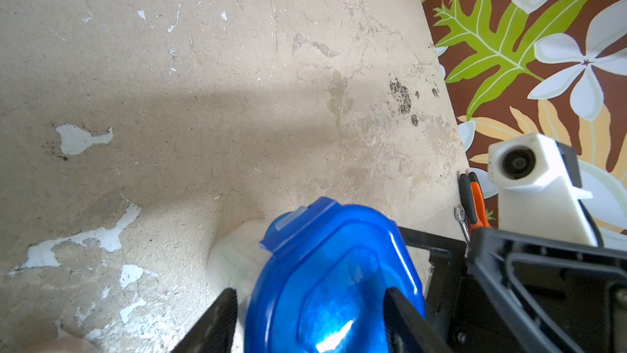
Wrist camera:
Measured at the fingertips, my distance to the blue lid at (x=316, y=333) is 11mm.
